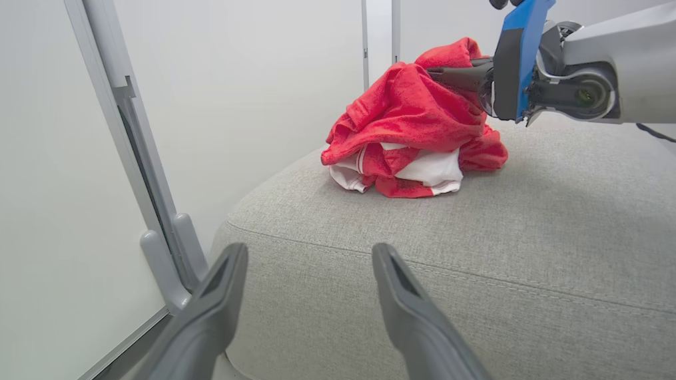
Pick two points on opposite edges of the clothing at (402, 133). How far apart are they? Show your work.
Actual span ≈ 16.5 cm
Edge pixels: (321, 161), (480, 107)
Apparent span = √((480 − 321)² + (161 − 107)²) = 168 px
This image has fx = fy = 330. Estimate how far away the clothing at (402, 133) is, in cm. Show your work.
Distance from the camera = focal length × actual span / apparent span = 330 × 16.5 / 168 = 32.4 cm
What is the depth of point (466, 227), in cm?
27.8
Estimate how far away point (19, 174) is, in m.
0.41
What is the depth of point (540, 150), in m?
0.37
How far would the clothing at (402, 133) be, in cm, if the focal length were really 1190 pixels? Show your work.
Distance from the camera = focal length × actual span / apparent span = 1190 × 16.5 / 168 = 116.9 cm
